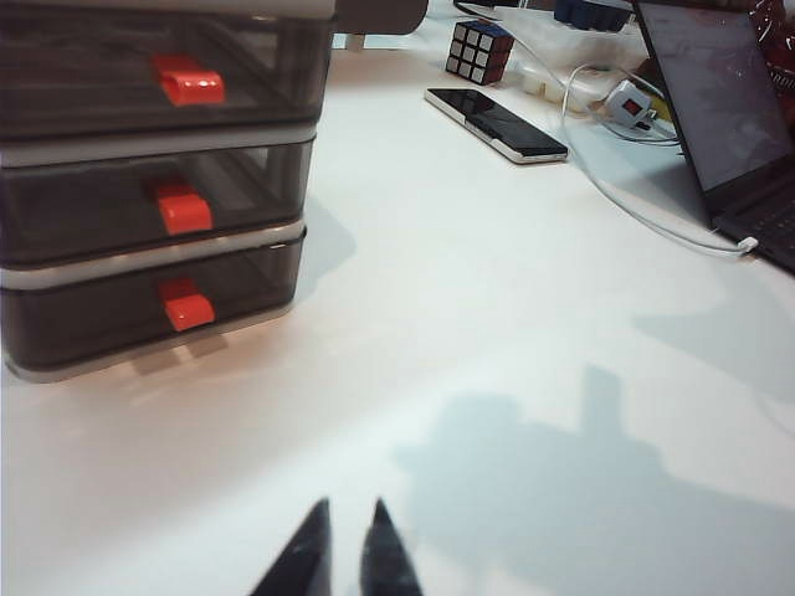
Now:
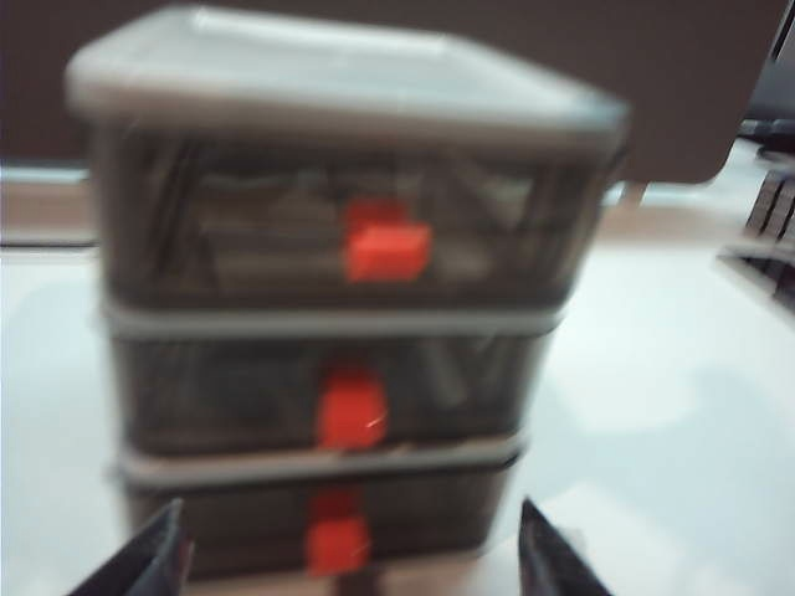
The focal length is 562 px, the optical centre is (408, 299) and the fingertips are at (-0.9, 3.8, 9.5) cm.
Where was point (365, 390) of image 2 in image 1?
[188, 193]
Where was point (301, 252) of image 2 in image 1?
[121, 92]
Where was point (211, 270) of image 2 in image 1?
[52, 110]
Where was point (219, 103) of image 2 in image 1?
out of view
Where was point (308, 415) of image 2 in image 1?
[145, 219]
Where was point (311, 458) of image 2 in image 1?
[158, 250]
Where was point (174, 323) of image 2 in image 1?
[32, 154]
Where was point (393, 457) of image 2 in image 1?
[220, 242]
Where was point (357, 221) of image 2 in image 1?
[160, 66]
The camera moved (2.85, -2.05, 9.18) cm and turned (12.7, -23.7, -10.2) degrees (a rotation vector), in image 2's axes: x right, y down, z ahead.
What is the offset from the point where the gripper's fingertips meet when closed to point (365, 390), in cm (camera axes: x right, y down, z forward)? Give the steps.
In image 1: (188, 193)
Lens distortion: small
Corrected for the turn = (188, 193) rotated by (-12.7, 23.7, 10.2) degrees = (442, 308)
Shift in y = 308 - 390 = -82 px
Pixels from centre = 308 - 299 = 9 px
Depth = (focal length · move down - pixels from centre · move ahead) / shift = (562 · (-2.05) - 9 · 9.18) / (-82) = (-1152.1 - 82.62) / (-82) = -1234.72 / (-82) = 15.1 cm
Right of the camera = (x - centre x) · depth / focal length = (365 - 408) · 15.1 / 562 = -1.2 cm
Down from the camera = (y - centre y) · depth / focal length = (390 - 299) · 15.1 / 562 = 2.4 cm
From the fingertips = (right, down, depth) - fingertips = (-1.2, 2.4, 15.1) - (-0.9, 3.8, 9.5) = (-0.3, -1.4, 5.6) cm
Between the fingers? no
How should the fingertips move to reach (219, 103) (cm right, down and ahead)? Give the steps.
In image 1: out of view, so can't triangulate
Depth by eye ≈ 11.5 cm
Right of the camera = (x - centre x) · depth / focal length = (219 - 408) · 11.5 / 562 = -3.9 cm
Down from the camera = (y - centre y) · depth / focal length = (103 - 299) · 11.5 / 562 = -4.0 cm
From the fingertips = (right, down, depth) - fingertips = (-3.9, -4.0, 11.5) - (-0.9, 3.8, 9.5) = (-3.0, -7.8, 2.0) cm
Between the fingers? no
